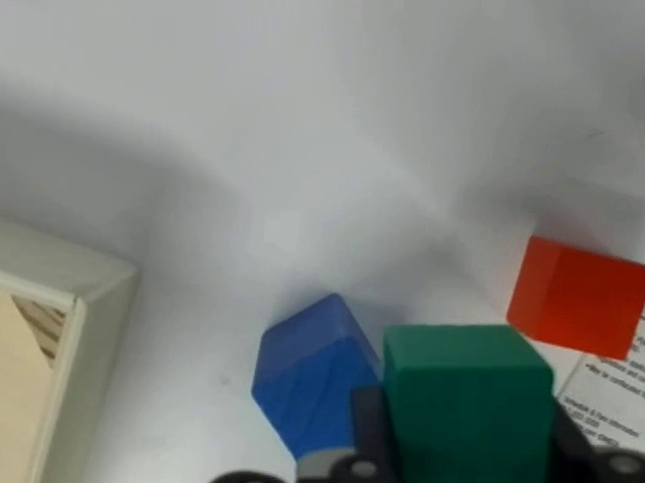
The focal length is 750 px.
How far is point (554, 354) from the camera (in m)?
0.248
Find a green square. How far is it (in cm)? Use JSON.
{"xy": [474, 429], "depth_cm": 14.2}
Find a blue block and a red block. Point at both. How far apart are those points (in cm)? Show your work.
Blue block: at (314, 378), depth ≈ 18.8 cm
Red block: at (584, 300), depth ≈ 21.4 cm
Offset across the image ≈ 8.0 cm
Depth offset = 21.4 - 18.8 = 2.6 cm
Distance = √(offset across the image² + depth offset²) = √(8.0² + 2.6²) = 8.4 cm
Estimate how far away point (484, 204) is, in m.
0.235
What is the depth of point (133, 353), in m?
0.247
